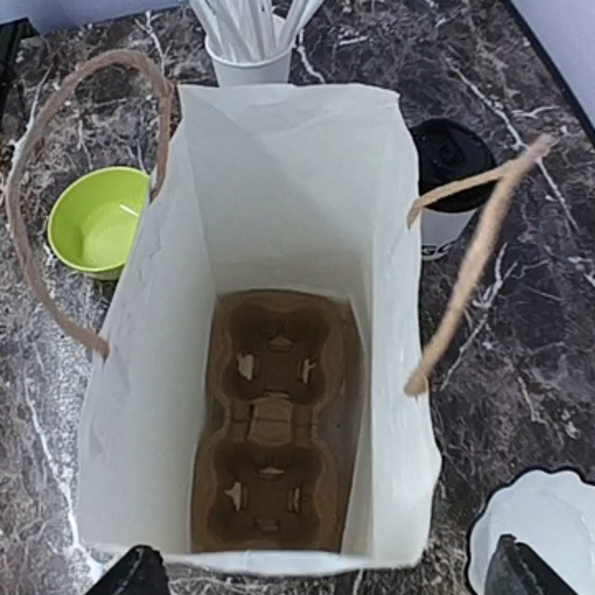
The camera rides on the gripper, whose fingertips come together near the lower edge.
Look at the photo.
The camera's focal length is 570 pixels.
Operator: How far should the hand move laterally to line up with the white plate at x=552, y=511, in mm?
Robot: 183 mm to the right.
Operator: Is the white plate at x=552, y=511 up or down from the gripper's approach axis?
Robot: Down.
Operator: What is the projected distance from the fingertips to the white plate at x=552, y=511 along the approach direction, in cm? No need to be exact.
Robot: Approximately 23 cm.
